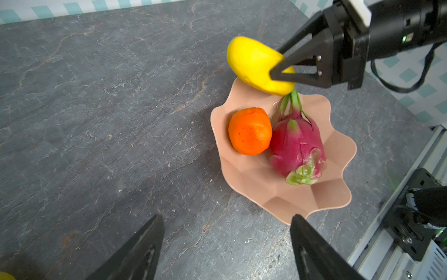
Operator: how far do the fingers have to go forward to get to the salmon-pink fruit bowl at (277, 194)
a. 1237 millimetres
b. 580 millimetres
c. 128 millimetres
d. 272 millimetres
Robot: c. 128 millimetres
Operator: how far do the fingers have to go forward to get to the yellow mango at (253, 63)
a. 177 millimetres
b. 70 millimetres
c. 111 millimetres
d. 282 millimetres
Robot: a. 177 millimetres
Operator: how far do the fingers have to go forward to get to the magenta dragon fruit at (297, 145)
a. 216 millimetres
b. 136 millimetres
Robot: b. 136 millimetres
Operator: With depth held fixed, what translation aligns the gripper with the yellow mango at (253, 63)?
a. 43 millimetres to the left, 74 millimetres down
b. 43 millimetres to the left, 74 millimetres up
c. 43 millimetres to the right, 74 millimetres up
d. 43 millimetres to the right, 74 millimetres down
Robot: c. 43 millimetres to the right, 74 millimetres up
